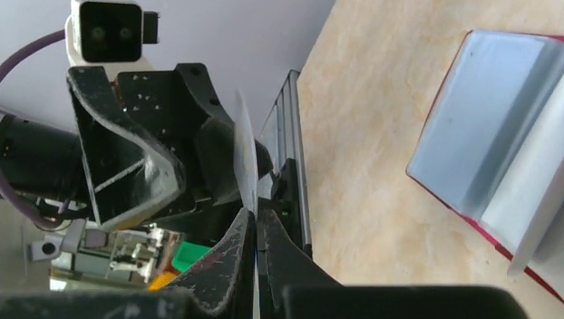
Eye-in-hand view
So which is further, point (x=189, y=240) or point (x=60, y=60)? Point (x=60, y=60)
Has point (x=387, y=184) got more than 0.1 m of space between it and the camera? Yep
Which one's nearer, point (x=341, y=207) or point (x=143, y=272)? Point (x=341, y=207)
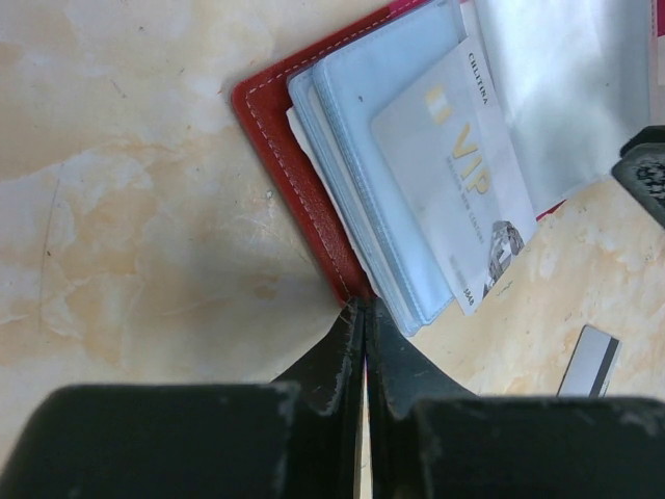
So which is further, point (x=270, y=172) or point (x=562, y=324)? Point (x=562, y=324)
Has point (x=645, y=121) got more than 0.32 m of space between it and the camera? Nope
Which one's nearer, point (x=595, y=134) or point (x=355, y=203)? Point (x=355, y=203)
